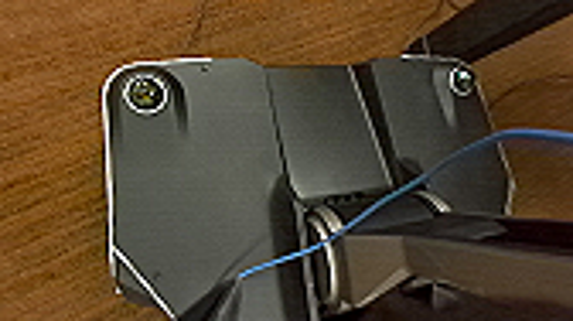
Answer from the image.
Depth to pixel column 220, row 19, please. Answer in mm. Roughly 753 millimeters from the viewpoint.
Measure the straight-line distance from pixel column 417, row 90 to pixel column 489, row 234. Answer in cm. 36.8 centimeters
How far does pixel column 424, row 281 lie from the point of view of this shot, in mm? It's 285 millimeters away.
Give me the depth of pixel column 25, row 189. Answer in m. Its depth is about 0.608 meters.
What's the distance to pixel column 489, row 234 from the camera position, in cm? The depth is 24.5 centimeters.
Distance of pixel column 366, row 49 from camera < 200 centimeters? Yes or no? yes
